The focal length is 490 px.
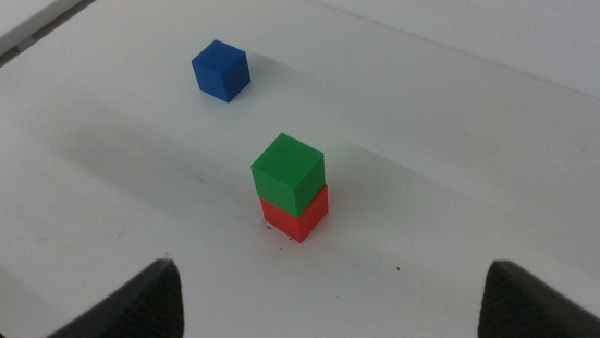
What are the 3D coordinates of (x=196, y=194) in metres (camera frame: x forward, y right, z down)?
(0.566, -0.119, 0.029)

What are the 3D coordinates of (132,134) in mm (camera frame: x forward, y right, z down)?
(621, -210, -43)

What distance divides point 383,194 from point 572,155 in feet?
0.749

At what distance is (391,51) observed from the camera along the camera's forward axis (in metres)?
0.684

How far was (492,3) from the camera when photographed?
1.980ft

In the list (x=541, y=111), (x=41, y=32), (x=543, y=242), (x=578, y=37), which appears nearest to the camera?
(x=543, y=242)

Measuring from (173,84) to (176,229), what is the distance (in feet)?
0.731

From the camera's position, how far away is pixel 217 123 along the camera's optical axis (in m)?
0.624

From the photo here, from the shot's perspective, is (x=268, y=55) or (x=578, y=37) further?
(x=268, y=55)

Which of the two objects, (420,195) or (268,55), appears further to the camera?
(268,55)

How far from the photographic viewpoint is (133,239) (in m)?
0.537

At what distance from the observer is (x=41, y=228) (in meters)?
0.552

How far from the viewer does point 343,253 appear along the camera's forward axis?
1.688 ft

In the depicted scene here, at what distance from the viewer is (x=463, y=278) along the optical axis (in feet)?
1.618

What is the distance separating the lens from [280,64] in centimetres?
68.0

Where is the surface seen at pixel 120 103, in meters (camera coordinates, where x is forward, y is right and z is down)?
(0.653, -0.237, -0.087)

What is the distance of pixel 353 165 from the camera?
0.579 m

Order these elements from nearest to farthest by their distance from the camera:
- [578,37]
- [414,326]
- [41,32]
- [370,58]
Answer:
1. [414,326]
2. [578,37]
3. [370,58]
4. [41,32]

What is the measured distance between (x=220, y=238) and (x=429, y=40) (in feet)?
1.329

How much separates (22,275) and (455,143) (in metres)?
0.503

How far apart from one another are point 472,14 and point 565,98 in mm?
159

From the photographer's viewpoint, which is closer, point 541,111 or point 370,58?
point 541,111

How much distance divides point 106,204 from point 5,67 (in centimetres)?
30.3
